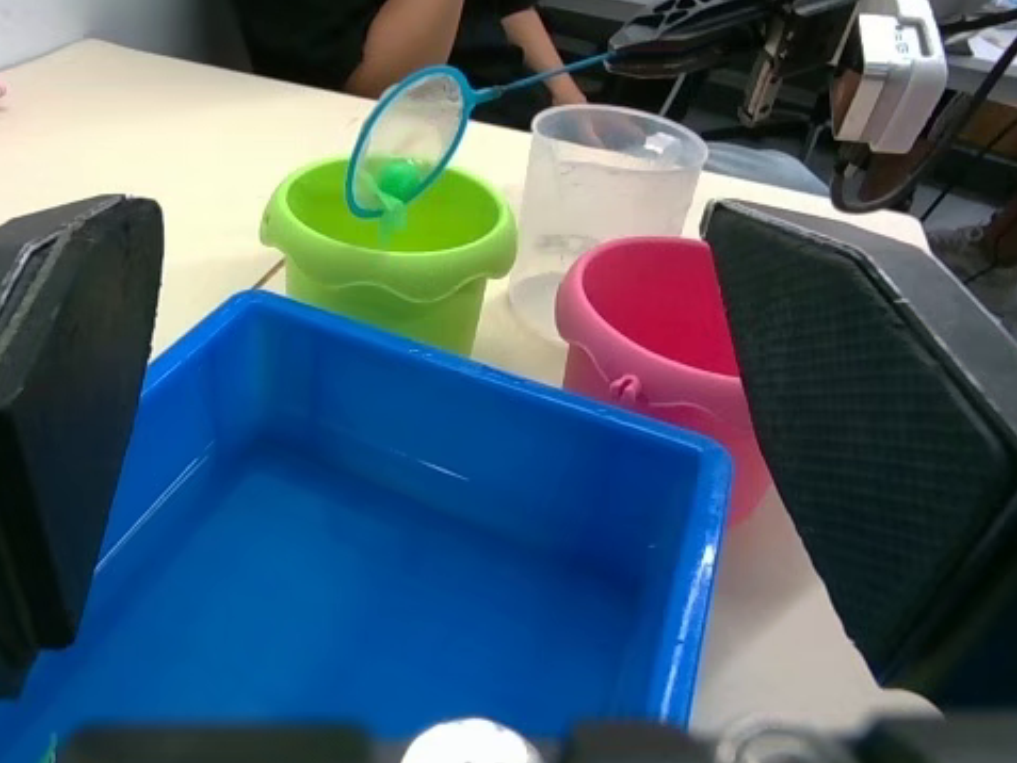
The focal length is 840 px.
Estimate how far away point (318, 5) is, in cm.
87.9
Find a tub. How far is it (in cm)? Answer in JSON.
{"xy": [412, 548], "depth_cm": 32.8}
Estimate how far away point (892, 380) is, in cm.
6.6
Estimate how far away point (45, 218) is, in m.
0.08
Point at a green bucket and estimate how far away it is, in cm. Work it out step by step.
Pixel: (391, 254)
Edges: (270, 198), (500, 277)
Size in pixels = sqrt((500 - 270)^2 + (277 - 198)^2) = 243 px
True size: about 11.0 cm
Distance from the camera = focal length * true size / size in pixels = 840 * 11.0 / 243 = 38.0 cm
